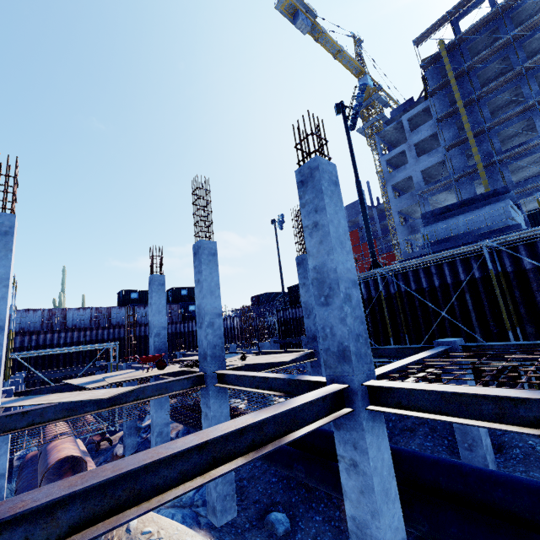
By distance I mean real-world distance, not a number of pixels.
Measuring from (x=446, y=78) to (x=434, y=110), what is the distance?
10.9 ft

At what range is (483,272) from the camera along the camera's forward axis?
424 inches

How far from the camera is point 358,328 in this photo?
465 cm

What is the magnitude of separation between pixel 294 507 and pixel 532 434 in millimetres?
8213

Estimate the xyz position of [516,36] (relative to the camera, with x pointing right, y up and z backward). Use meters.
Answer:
(25.68, 24.27, -28.09)

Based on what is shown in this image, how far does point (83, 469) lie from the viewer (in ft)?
31.7

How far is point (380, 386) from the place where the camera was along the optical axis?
13.4 feet

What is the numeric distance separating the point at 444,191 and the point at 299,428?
3812 centimetres

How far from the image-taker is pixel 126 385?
49.5ft

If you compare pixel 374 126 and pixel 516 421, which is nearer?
pixel 516 421

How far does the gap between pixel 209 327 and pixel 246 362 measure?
2.07 metres

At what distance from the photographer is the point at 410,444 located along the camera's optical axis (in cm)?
949

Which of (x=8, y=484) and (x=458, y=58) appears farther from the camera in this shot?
(x=458, y=58)

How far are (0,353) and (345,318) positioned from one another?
6696 mm

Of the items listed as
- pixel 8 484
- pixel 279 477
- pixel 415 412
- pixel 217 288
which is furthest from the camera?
pixel 8 484

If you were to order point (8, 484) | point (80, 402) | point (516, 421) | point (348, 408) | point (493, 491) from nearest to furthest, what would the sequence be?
point (516, 421), point (348, 408), point (493, 491), point (80, 402), point (8, 484)

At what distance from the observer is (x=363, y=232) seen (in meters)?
68.1

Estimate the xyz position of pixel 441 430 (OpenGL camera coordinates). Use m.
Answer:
(6.16, -5.77, -9.69)

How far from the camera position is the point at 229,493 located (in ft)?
24.6

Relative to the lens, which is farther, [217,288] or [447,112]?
[447,112]

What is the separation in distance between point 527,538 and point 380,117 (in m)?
60.4

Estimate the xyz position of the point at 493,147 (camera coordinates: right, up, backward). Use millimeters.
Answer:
(24422, 13435, -29547)

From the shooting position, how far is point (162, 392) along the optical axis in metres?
7.28
